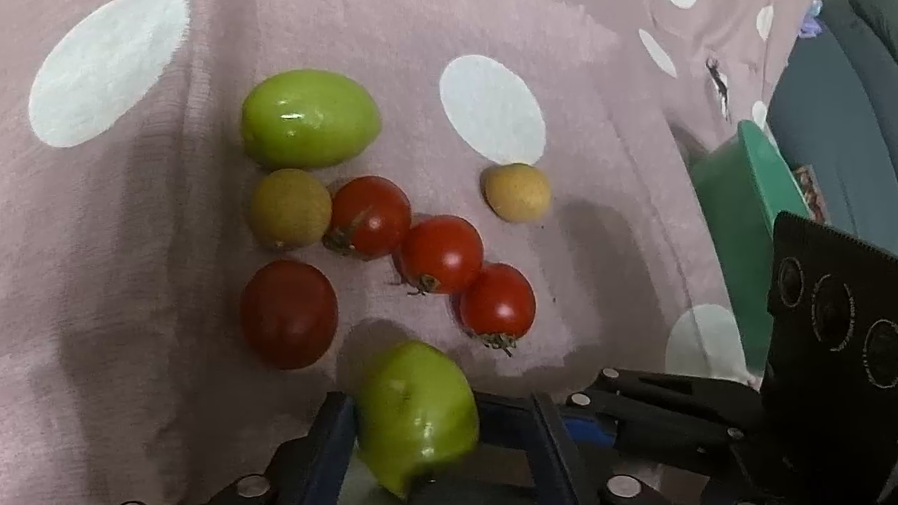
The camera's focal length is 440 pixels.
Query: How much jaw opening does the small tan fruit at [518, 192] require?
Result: 29 millimeters
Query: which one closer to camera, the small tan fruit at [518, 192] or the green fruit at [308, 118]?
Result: the green fruit
